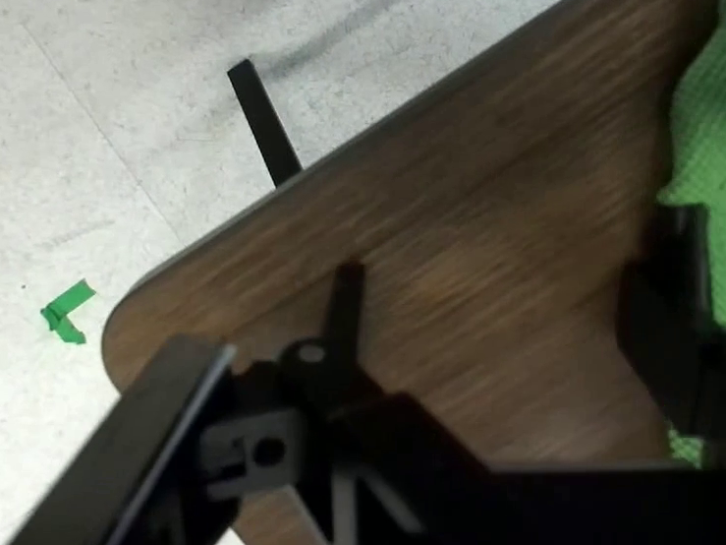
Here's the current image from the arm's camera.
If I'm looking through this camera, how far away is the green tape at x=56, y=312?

893 millimetres

